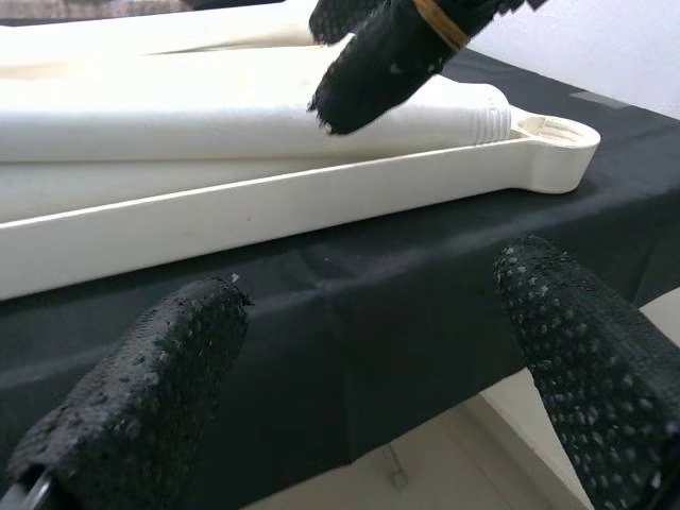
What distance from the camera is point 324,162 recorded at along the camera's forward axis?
20.2 cm

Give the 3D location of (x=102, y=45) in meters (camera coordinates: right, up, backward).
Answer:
(-0.201, 0.172, -0.355)

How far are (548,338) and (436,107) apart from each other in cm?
16.6

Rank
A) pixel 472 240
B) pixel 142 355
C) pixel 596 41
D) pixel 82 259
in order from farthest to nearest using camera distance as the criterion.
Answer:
pixel 596 41
pixel 472 240
pixel 82 259
pixel 142 355

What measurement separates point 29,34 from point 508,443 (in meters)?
0.91

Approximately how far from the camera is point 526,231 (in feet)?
0.74

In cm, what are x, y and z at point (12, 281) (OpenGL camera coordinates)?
(-12.3, -1.0, -15.8)

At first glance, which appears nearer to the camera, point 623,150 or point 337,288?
point 337,288

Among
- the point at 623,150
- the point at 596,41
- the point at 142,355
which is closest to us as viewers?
the point at 142,355

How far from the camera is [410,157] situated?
0.689ft

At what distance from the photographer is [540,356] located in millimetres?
82

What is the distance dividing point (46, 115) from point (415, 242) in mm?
159

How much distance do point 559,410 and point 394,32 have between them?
0.10 meters

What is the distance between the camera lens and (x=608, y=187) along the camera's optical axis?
0.900ft

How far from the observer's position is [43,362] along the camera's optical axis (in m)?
0.14

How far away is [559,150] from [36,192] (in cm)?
25.4

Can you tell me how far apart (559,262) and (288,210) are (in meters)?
0.13

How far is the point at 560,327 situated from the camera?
75 mm

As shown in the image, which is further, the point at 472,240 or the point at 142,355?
the point at 472,240

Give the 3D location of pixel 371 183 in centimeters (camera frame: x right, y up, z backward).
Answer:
(1.3, 3.4, -20.7)

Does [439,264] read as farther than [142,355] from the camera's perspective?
Yes

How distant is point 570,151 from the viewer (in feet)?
0.81

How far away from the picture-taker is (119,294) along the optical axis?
0.17 metres
